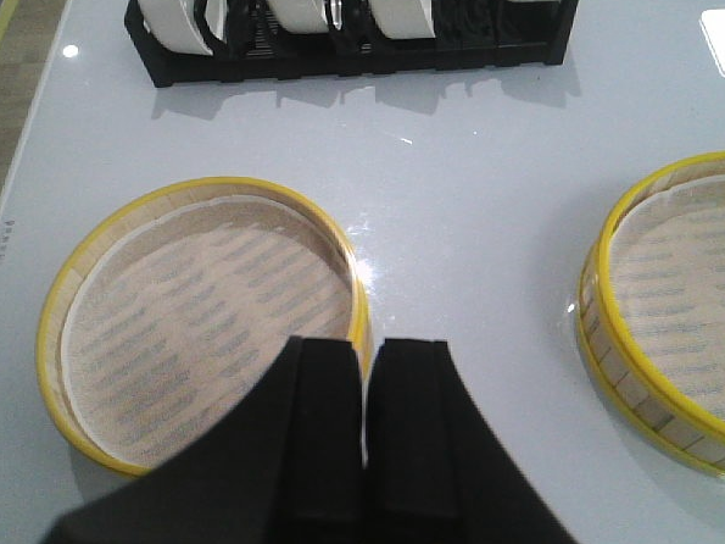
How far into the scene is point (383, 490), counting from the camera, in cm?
The camera sees point (383, 490) at a depth of 7.6 cm.
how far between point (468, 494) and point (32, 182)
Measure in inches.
The actual distance between point (468, 494) and point (32, 182) is close to 22.8 in.
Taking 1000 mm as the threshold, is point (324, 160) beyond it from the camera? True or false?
False
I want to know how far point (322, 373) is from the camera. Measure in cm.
Point (322, 373) is at a depth of 10.3 cm.
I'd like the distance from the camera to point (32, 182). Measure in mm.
Along the camera's viewing axis, point (32, 182) is 549 mm out.
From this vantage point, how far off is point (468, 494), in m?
The z-distance from the camera to point (468, 494) is 0.075 m.
